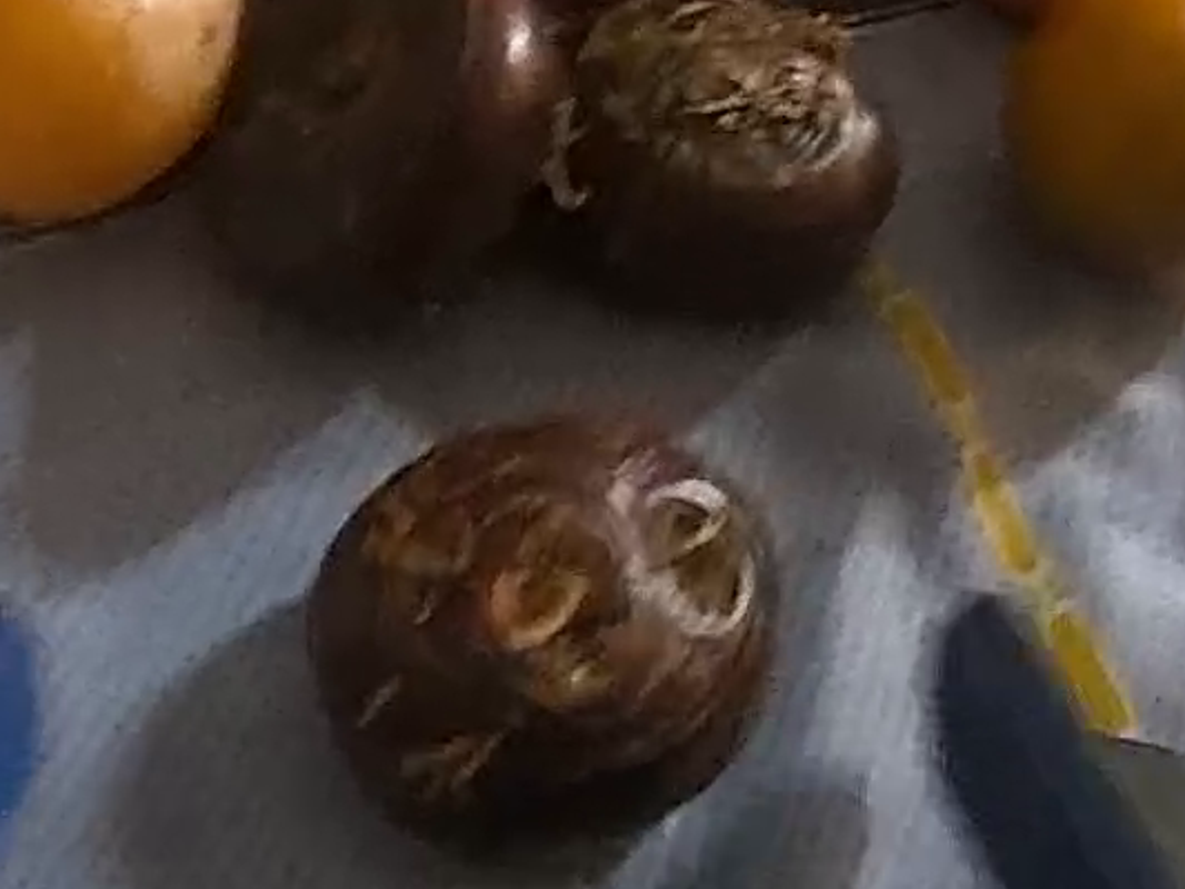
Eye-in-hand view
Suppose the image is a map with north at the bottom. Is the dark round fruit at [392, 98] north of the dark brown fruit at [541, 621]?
no
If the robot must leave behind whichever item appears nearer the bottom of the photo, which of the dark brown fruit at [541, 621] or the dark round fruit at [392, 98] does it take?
the dark round fruit
